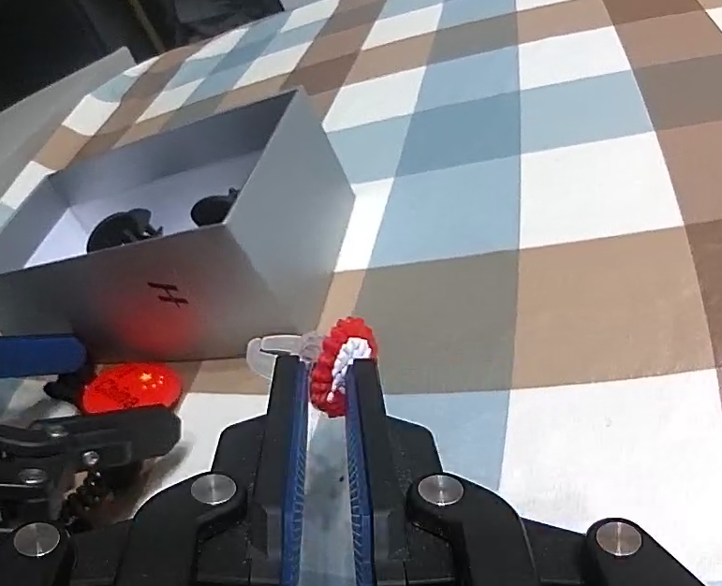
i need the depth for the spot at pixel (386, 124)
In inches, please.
Approximately 12.5 in.
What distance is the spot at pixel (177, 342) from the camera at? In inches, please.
Approximately 9.0 in.
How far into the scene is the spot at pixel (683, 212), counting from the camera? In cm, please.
Approximately 18.9 cm.
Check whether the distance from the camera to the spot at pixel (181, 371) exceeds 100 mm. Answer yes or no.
Yes.
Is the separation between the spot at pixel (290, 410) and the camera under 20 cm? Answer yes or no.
Yes.
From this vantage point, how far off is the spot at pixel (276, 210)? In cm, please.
Approximately 20.5 cm.
